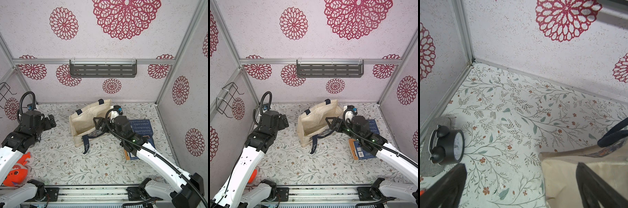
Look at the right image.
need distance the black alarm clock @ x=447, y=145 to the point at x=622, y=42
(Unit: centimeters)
63.6 cm
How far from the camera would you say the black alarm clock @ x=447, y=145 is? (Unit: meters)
0.289 m
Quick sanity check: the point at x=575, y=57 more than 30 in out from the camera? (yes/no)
no
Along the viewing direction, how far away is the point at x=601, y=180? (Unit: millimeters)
73 mm
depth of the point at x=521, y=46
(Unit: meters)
0.507 m
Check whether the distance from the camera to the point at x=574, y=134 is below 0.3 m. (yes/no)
no
